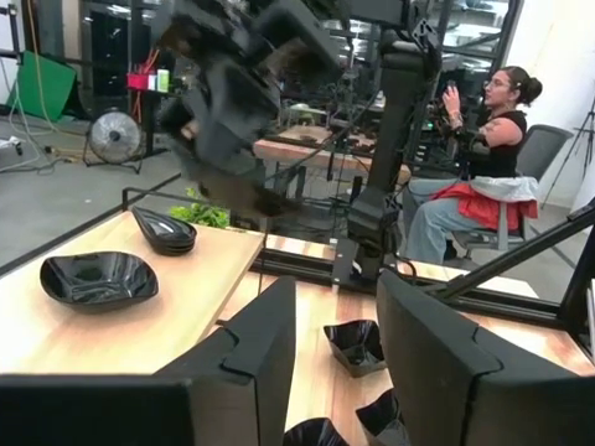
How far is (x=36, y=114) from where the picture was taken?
4.135 meters

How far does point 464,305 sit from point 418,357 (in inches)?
27.90

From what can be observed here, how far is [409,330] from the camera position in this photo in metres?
0.082

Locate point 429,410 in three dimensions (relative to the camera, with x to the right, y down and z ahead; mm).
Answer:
(25, 35, 74)

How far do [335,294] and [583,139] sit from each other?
4.469 meters

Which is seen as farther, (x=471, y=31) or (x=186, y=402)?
(x=471, y=31)

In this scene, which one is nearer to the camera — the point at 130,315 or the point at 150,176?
the point at 130,315

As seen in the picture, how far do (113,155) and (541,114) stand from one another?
431.4cm

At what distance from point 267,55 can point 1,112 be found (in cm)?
473.7

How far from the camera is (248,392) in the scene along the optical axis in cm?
5.4

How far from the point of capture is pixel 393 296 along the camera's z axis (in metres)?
0.091

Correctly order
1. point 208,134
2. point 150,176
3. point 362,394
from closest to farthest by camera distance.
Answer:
point 208,134, point 362,394, point 150,176

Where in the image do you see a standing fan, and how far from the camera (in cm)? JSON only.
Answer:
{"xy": [117, 131], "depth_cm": 381.8}

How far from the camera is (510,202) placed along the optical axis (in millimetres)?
1911

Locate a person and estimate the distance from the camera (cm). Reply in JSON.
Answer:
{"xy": [496, 148], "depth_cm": 188.3}

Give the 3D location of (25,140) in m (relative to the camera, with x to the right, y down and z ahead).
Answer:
(-2.723, -0.824, 4.030)

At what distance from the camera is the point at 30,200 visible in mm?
3035

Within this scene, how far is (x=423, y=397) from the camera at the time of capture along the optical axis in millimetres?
76

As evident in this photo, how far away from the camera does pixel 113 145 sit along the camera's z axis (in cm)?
385.2
